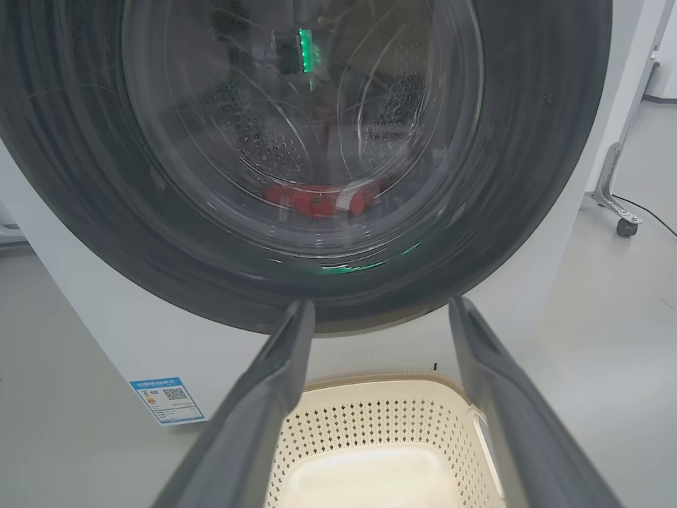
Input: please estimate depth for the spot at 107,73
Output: 27.3 cm
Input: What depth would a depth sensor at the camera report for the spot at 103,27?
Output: 25.6 cm
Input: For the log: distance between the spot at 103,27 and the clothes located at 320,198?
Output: 21.4 cm
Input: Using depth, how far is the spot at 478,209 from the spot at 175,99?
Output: 29.1 cm
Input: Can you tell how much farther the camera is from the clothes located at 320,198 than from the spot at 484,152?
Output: 7.5 cm
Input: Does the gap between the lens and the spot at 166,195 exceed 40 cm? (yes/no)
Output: No
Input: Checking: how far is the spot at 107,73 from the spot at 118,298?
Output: 22.4 cm
